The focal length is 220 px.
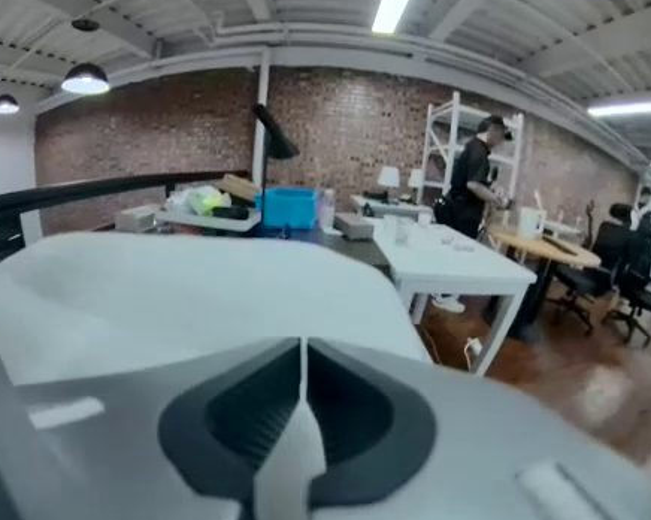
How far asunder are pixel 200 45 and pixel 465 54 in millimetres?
3514

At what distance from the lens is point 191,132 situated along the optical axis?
2.521 m

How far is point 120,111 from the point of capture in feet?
7.563

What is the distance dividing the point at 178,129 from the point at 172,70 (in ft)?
3.051

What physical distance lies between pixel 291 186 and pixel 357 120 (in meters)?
1.199

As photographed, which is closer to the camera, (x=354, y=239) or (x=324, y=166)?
(x=354, y=239)

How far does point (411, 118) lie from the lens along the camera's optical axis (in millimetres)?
2488

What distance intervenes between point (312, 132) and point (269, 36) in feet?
4.209

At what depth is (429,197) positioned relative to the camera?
279.7 cm

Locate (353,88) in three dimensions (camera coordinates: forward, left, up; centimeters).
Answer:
(235.5, -39.4, 212.3)

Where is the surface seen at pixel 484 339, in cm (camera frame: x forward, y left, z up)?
(153.8, -121.1, -63.0)

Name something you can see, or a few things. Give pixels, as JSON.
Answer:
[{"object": "pillowcase", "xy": [196, 292]}]

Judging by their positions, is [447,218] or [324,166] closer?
[447,218]

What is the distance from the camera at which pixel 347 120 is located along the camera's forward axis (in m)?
2.505

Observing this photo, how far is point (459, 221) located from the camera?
64.04 inches

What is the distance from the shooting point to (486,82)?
2.212 m

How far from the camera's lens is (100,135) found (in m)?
2.416

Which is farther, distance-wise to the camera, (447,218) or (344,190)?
(344,190)
